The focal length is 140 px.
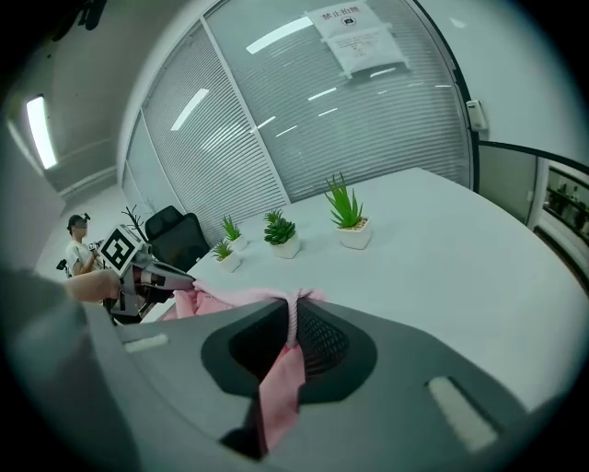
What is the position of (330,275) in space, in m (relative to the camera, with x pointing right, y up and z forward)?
(0.058, -0.070, 0.214)

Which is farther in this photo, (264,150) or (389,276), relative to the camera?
(264,150)

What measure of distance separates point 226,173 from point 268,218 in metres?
0.685

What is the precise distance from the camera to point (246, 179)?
84.1 centimetres

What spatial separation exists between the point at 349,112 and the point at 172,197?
67.21 inches

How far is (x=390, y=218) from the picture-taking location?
0.269m

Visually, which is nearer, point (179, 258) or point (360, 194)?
point (360, 194)

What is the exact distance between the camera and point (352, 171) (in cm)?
64.6

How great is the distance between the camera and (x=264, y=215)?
2.687ft

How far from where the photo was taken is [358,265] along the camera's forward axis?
208mm

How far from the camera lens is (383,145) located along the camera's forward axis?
1.759ft

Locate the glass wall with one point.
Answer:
[275, 120]

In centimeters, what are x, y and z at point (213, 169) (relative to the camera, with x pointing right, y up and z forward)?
(-57.3, 44.2, 86.6)

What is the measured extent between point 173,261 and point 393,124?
1.756 meters

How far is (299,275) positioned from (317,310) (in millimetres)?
166

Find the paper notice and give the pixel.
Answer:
[354,40]

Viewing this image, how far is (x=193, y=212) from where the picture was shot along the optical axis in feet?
3.903

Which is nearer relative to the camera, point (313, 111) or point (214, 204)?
point (313, 111)

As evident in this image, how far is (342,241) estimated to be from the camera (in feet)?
0.838
